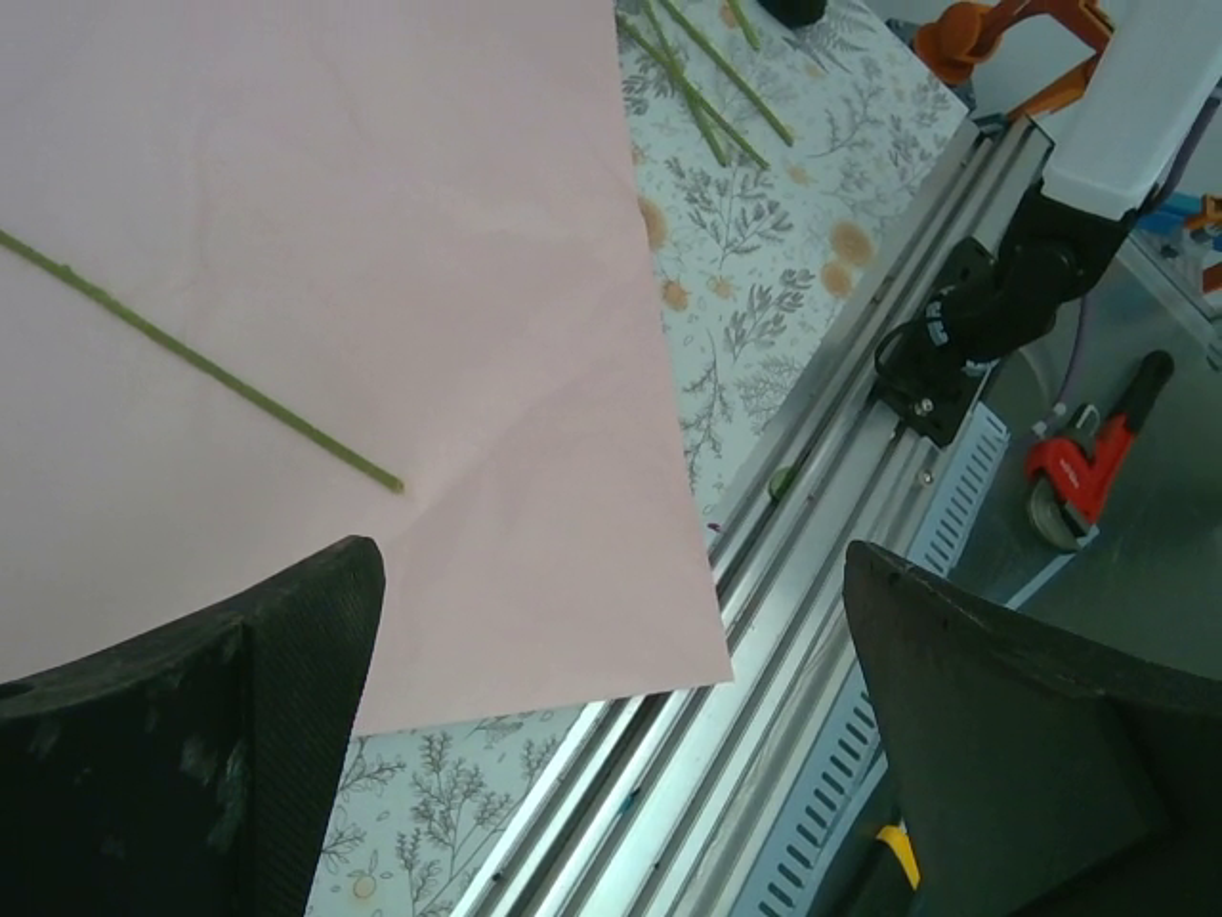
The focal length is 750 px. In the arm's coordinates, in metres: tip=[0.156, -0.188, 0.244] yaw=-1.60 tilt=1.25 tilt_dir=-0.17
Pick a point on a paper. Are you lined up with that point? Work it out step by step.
Paper: at (371, 201)
Where the gripper would land, going straight down: (428, 658)
Gap right in the picture ≈ -0.054 m
Gap up in the picture ≈ 0.247 m
Picture right, in the arm's axes = (cos(yaw), sin(yaw)) = (cos(-1.60), sin(-1.60)) = (-0.029, -1.000)
Picture up, in the arm's axes = (-sin(yaw), cos(yaw)) = (1.000, -0.029)
Move = gap right × picture right + gap up × picture up = -0.054 × (-0.029, -1.000) + 0.247 × (1.000, -0.029) = (0.249, 0.047) m
New position = tip + move = (0.156, -0.188) + (0.249, 0.047) = (0.405, -0.141) m
Length of the move = √(0.249² + 0.047²) = 0.253 m
Lined up (within 0.02 m)? 0.253 ≥ 0.02, so no
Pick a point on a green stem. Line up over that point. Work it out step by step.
Green stem: at (62, 272)
Where the gripper would land, going straight down: (428, 658)
Gap right in the picture ≈ -0.184 m
Gap up in the picture ≈ 0.165 m
Picture right, in the arm's axes = (cos(yaw), sin(yaw)) = (cos(-1.60), sin(-1.60)) = (-0.029, -1.000)
Picture up, in the arm's axes = (-sin(yaw), cos(yaw)) = (1.000, -0.029)
Move = gap right × picture right + gap up × picture up = -0.184 × (-0.029, -1.000) + 0.165 × (1.000, -0.029) = (0.170, 0.179) m
New position = tip + move = (0.156, -0.188) + (0.170, 0.179) = (0.326, -0.009) m
Length of the move = √(0.170² + 0.179²) = 0.247 m
Lined up before moving (within 0.02 m)? 0.247 ≥ 0.02, so no
